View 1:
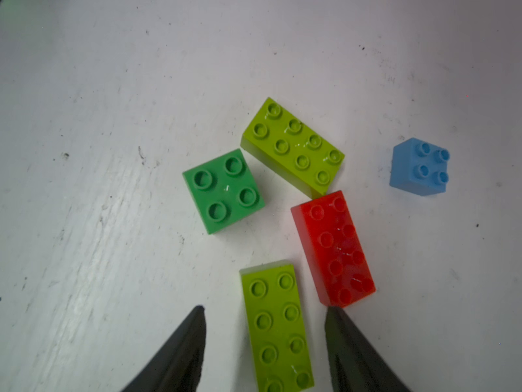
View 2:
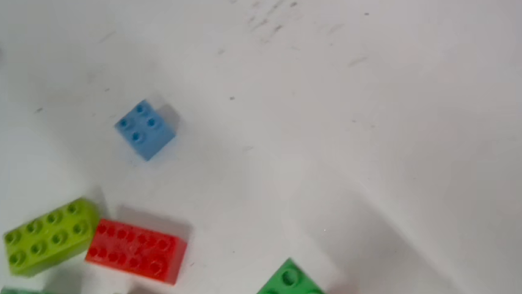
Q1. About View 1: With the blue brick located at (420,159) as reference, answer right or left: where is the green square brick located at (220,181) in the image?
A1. left

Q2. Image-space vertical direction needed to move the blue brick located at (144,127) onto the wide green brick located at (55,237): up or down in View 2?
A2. down

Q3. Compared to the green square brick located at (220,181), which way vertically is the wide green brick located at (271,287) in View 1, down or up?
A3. down

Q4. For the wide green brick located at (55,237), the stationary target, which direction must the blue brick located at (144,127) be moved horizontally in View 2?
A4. left

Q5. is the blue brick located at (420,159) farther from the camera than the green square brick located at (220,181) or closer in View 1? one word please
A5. farther

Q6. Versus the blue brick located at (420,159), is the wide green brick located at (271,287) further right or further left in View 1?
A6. left

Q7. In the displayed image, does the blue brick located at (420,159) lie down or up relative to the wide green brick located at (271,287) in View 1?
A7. up

